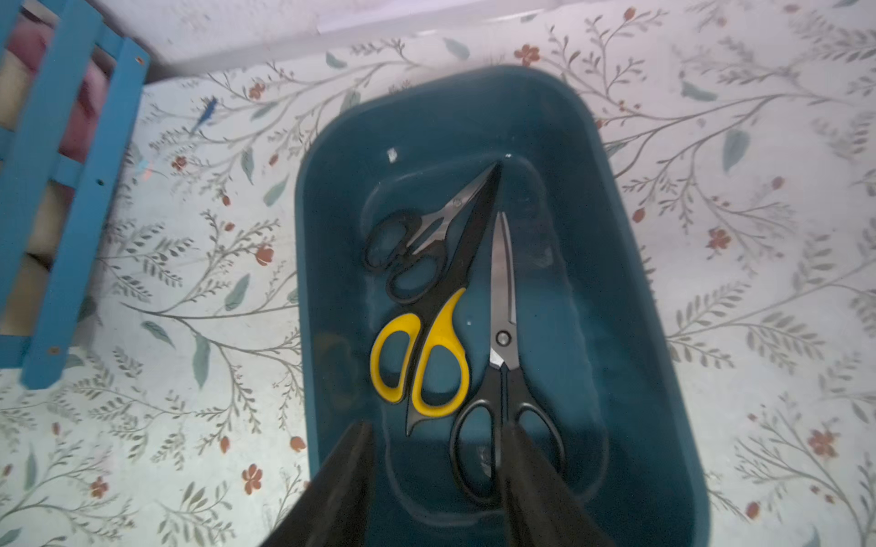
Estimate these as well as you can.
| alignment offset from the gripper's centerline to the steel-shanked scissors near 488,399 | Right by 3.4 centimetres, then down by 6.9 centimetres |
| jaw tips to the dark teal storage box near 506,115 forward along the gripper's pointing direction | 15.9 centimetres |
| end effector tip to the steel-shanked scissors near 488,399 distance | 11.0 centimetres |
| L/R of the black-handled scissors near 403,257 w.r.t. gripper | Left |
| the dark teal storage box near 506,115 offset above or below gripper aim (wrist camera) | Up by 8.3 centimetres |
